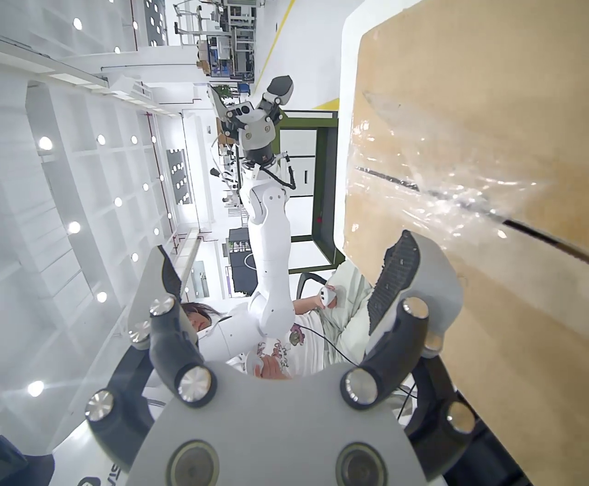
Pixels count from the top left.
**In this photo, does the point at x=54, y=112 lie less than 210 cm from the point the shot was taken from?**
no

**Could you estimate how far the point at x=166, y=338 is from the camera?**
6.9 cm

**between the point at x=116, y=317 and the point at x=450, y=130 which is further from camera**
the point at x=116, y=317

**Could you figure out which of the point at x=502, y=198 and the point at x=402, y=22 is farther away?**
the point at x=402, y=22

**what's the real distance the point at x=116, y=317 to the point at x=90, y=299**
71.8 cm

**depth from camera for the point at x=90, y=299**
451.8 cm

